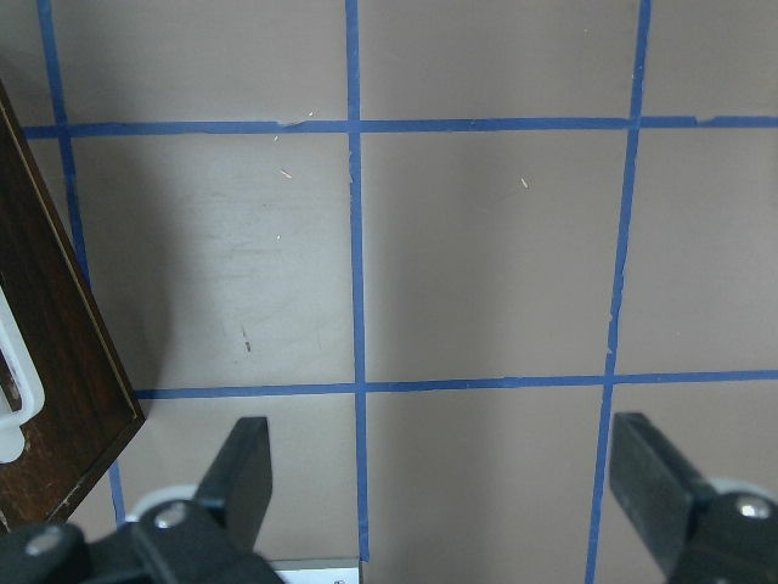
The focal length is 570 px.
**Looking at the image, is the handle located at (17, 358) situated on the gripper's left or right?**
left

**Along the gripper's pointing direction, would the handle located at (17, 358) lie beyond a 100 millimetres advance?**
yes

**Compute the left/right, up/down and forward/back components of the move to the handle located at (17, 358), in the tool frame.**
left by 241 millimetres, down by 38 millimetres, forward by 167 millimetres

